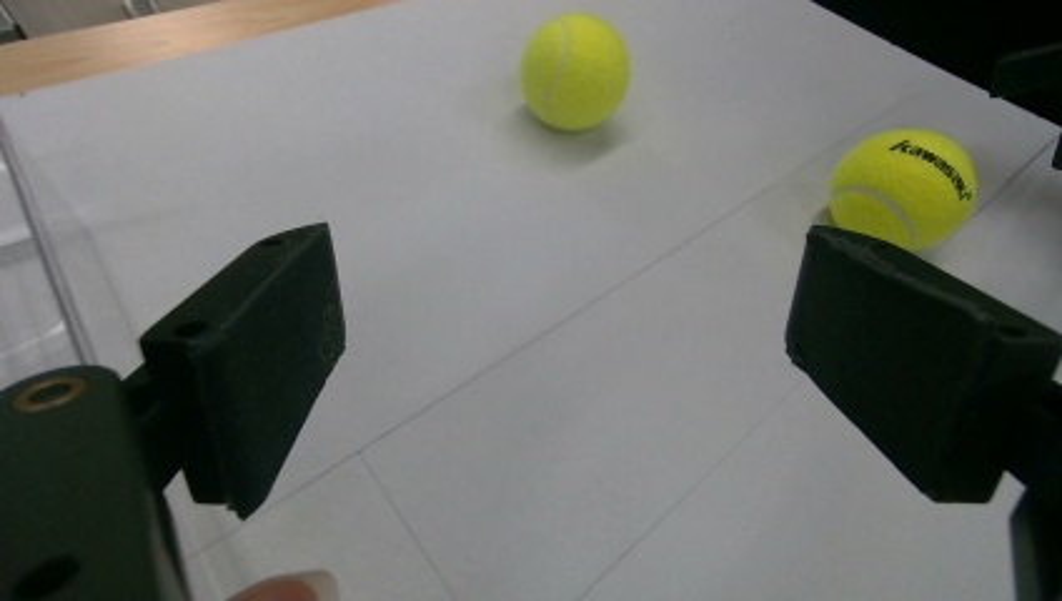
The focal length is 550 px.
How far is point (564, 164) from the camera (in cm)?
32.7
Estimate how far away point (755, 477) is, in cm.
22.6
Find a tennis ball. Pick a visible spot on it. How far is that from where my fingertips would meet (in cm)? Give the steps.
Where the fingertips would meet: at (554, 277), depth ≈ 10.8 cm
Tennis ball: at (577, 66), depth ≈ 30.1 cm
Ahead = object depth - fingertip depth = 30.1 - 10.8 = 19.3 cm
Right of the fingertips ≈ 2.1 cm
Down from the fingertips ≈ -12.5 cm
Distance = √(ahead² + right² + down²) = √(19.3² + 2.1² + (-12.5)²) = 23.1 cm
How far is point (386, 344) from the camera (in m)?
0.240
